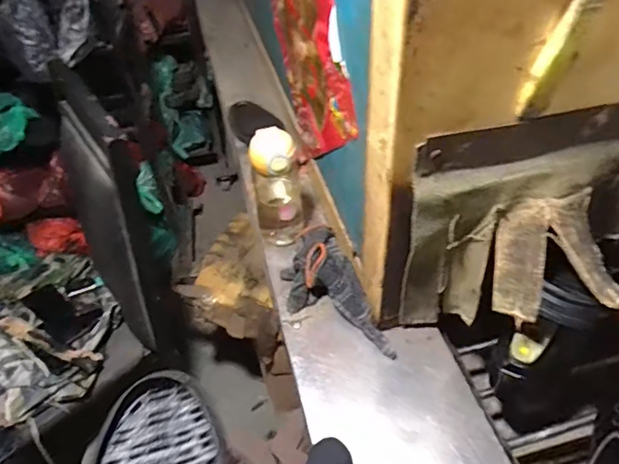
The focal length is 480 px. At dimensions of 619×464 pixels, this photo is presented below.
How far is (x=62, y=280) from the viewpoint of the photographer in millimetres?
1053

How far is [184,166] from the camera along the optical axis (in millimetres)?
1844

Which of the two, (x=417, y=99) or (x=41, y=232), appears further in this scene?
(x=41, y=232)

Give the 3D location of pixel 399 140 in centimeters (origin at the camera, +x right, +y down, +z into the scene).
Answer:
(8.3, -8.5, 44.7)

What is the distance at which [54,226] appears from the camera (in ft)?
4.49

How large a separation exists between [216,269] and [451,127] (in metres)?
0.79

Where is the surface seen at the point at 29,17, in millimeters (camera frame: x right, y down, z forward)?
(-631, -485, 1084)

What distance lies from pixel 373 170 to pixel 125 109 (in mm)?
1033

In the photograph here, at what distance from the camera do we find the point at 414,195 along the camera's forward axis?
492 millimetres

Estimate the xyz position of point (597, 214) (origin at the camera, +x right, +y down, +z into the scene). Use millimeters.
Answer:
(350, -22, 583)

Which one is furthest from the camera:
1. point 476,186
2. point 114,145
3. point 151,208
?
point 151,208

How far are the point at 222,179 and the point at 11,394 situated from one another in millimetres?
1309

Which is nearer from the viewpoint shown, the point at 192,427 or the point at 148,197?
the point at 192,427

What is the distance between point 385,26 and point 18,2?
3.339ft

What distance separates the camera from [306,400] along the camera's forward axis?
604 millimetres

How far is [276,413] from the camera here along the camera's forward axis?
131.8 cm

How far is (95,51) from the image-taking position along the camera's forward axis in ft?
3.84

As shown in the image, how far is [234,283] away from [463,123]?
756 millimetres

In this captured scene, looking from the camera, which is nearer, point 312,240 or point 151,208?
point 312,240

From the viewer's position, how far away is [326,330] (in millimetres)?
682

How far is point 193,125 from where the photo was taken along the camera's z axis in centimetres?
180.8

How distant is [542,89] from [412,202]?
157mm

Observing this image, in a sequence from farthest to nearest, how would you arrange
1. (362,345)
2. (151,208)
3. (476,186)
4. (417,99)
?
(151,208) → (362,345) → (476,186) → (417,99)
